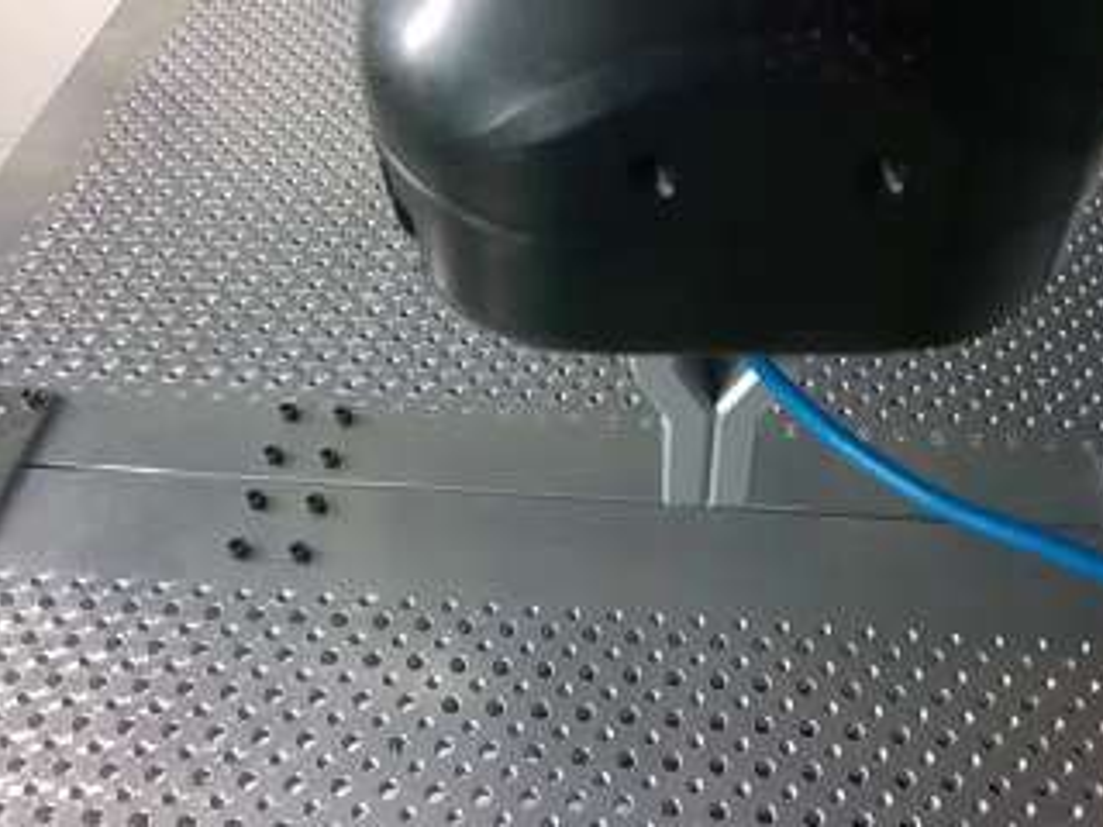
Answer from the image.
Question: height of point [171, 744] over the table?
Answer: 0.0 cm

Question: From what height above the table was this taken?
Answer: 43.7 cm

